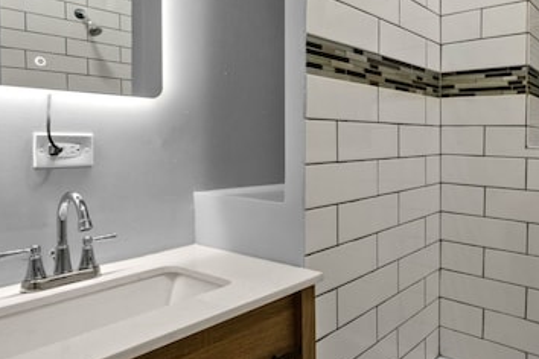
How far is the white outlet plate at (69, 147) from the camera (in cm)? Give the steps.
Endpoints: (31, 150), (93, 150)
Real size ≈ 15.0 cm
Size in pixels = 93 − 31 = 62 px
Focal length ≈ 440 px
Depth = focal length × real size ÷ size in pixels = 440 × 15.0 ÷ 62 = 106.5 cm
